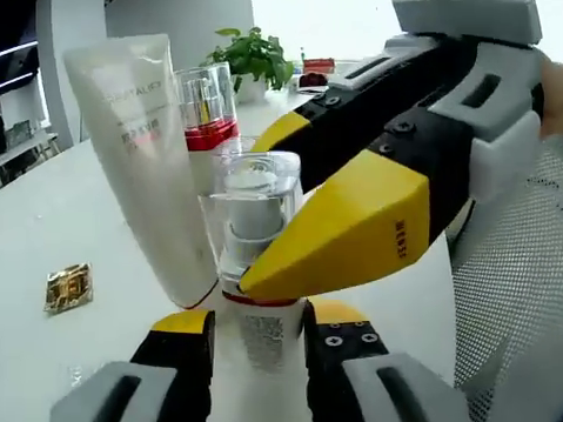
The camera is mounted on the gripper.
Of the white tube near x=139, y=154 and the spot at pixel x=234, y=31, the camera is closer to the white tube near x=139, y=154.
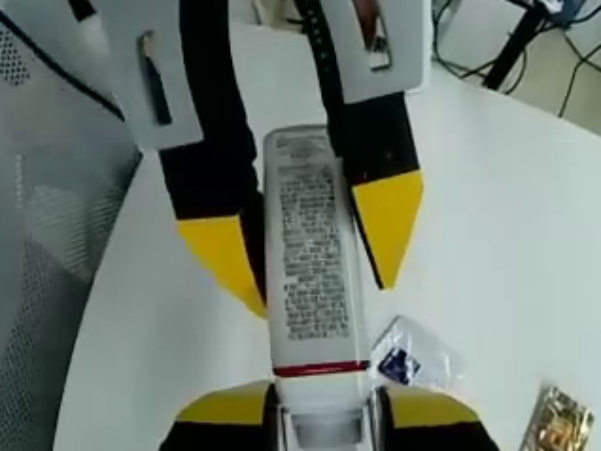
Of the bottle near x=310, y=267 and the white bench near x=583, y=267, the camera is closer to the bottle.
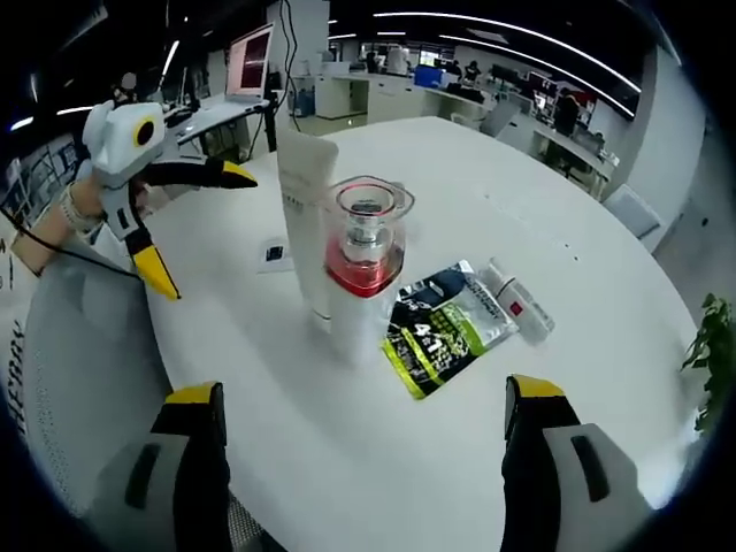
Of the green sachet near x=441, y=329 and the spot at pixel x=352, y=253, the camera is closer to the spot at pixel x=352, y=253.
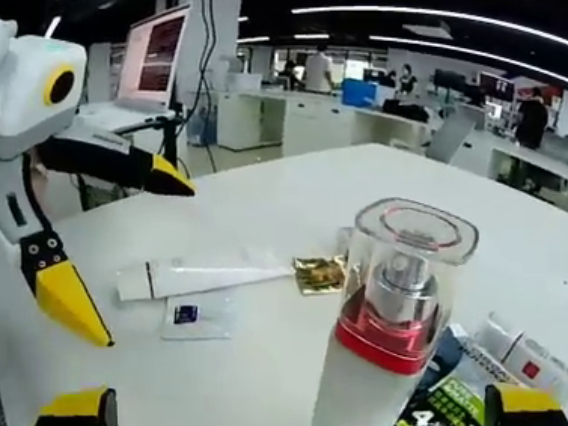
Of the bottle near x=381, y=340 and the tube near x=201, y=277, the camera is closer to the bottle.
